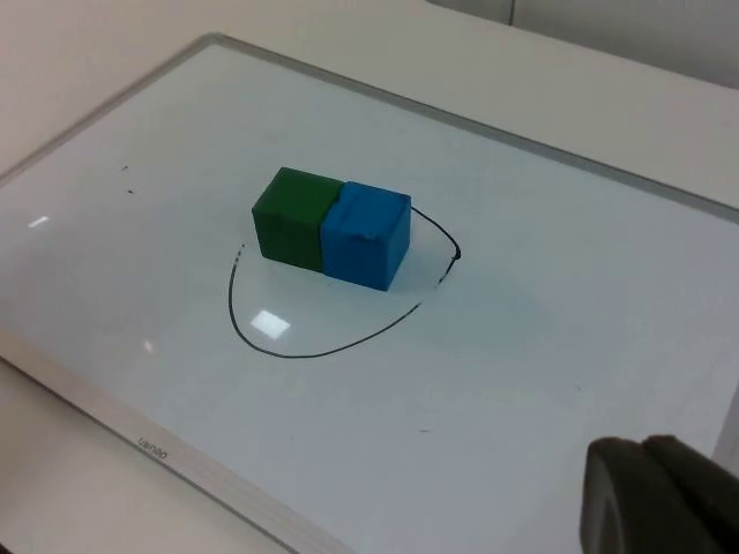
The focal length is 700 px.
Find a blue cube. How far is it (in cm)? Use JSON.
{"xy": [365, 227], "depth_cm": 46.7}
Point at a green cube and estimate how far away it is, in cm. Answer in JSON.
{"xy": [289, 212], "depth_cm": 47.9}
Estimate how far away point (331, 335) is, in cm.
47.6
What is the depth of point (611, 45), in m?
0.751
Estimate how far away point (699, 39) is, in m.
0.699
